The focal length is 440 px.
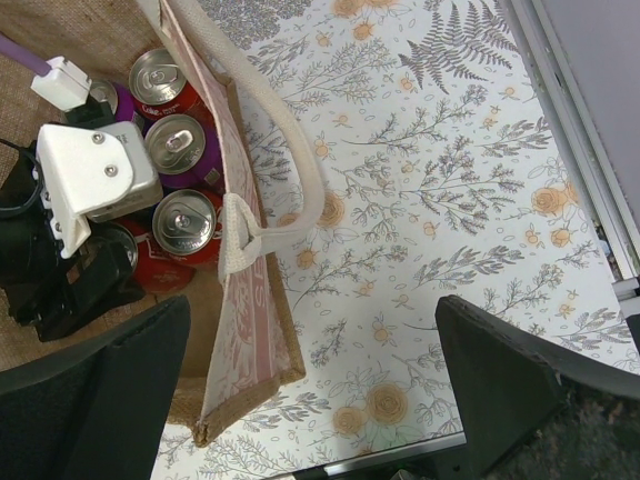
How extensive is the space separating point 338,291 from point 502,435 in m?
0.341

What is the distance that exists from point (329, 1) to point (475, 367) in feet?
1.635

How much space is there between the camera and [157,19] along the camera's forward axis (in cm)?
24.1

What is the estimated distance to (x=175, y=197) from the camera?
1.157 ft

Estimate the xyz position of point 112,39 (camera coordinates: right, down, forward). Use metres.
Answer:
(-0.167, -0.162, 0.350)

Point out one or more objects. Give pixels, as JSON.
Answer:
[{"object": "bag", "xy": [239, 315]}]

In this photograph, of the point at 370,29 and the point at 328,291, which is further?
the point at 370,29

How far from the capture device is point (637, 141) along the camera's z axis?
421 mm

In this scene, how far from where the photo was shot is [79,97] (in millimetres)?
222

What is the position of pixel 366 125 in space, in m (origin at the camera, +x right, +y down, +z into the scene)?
(0.049, -0.123, 0.470)

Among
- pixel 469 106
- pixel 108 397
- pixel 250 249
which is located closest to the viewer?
pixel 108 397

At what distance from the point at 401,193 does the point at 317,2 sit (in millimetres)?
249

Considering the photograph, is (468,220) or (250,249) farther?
(468,220)

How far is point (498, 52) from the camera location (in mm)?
471

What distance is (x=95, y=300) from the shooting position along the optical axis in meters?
0.253

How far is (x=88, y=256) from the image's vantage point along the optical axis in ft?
0.833

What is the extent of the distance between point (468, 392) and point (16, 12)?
0.367 metres

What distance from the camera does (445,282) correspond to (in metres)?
0.429
